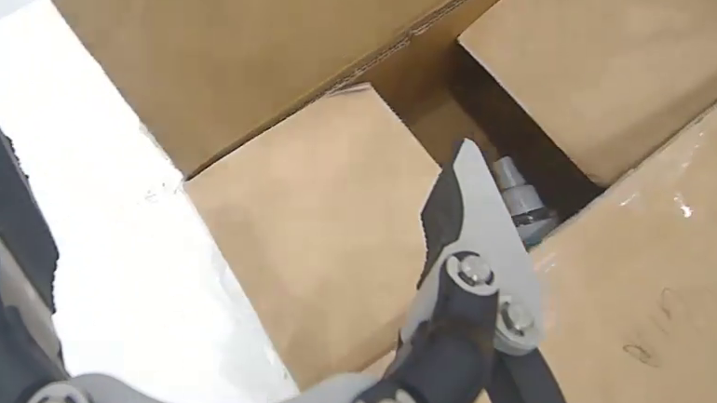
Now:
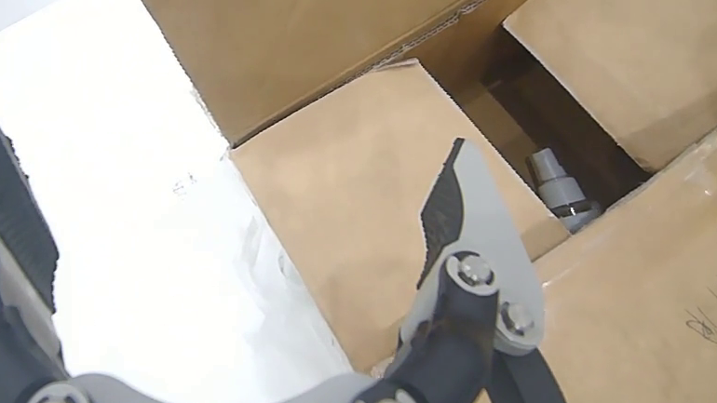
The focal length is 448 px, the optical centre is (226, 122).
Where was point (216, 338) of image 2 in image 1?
[185, 341]
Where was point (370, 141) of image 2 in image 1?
[323, 162]
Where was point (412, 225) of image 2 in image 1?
[361, 247]
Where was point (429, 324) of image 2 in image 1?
on the gripper
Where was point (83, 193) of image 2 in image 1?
[57, 197]
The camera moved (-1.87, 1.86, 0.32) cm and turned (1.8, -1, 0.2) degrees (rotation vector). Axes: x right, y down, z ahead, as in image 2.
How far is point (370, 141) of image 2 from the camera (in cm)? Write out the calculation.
Same point in image 1: (323, 162)
Lens distortion: small
Without the rotation = (323, 162) rotated by (-1.8, 1, -0.2) degrees = (332, 176)
Parallax in x = 332 - 370 = -38 px
Pixels from centre = 332 - 226 = 106 px
Depth = (focal length * move right - pixels from centre * move ahead) / parallax = (448 * (-1.87) - 106 * 0.32) / (-38) = (-837.76 - 33.92) / (-38) = -871.68 / (-38) = 22.9 cm
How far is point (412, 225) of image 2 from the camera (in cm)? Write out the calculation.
Same point in image 1: (361, 247)
Lens distortion: small
Without the rotation = (361, 247) rotated by (-1.8, 1, -0.2) degrees = (371, 263)
Parallax in x = 371 - 412 = -41 px
Pixels from centre = 371 - 226 = 145 px
Depth = (focal length * move right - pixels from centre * move ahead) / parallax = (448 * (-1.87) - 145 * 0.32) / (-41) = (-837.76 - 46.4) / (-41) = -884.16 / (-41) = 21.6 cm
